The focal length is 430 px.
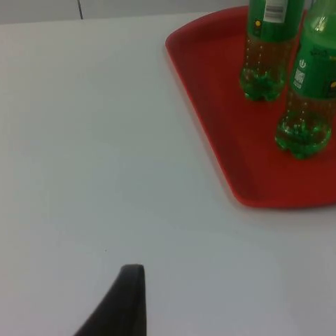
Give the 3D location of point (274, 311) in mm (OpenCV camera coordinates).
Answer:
(98, 132, 399)

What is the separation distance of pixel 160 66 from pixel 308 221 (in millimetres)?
324

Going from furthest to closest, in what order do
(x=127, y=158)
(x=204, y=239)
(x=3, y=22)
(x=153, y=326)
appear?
1. (x=3, y=22)
2. (x=127, y=158)
3. (x=204, y=239)
4. (x=153, y=326)

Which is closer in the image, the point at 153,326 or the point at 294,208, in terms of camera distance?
the point at 153,326

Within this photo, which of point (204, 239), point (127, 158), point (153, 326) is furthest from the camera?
point (127, 158)

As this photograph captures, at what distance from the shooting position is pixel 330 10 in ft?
1.297

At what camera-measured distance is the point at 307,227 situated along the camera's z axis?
460 millimetres

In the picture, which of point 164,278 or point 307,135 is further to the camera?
point 307,135

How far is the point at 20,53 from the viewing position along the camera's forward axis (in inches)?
26.76

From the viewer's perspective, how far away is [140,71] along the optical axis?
64.4 cm

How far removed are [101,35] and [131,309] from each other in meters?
0.675

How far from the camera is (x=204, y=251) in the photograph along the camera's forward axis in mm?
441

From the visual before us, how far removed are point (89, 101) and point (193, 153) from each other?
173 mm

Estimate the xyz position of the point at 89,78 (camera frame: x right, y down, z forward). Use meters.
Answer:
(-0.116, -0.133, 0.635)

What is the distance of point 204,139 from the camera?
0.548m

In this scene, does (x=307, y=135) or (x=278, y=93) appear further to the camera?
(x=278, y=93)

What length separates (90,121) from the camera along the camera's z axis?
1.878ft

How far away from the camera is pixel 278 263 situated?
0.432 m

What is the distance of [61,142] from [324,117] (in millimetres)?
315

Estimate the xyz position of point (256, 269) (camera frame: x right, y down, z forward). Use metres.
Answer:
(0.087, 0.100, 0.427)

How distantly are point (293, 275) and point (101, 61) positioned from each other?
42.3 centimetres

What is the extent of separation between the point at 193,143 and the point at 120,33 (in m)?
0.279

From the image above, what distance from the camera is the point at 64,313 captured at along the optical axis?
40.0 centimetres
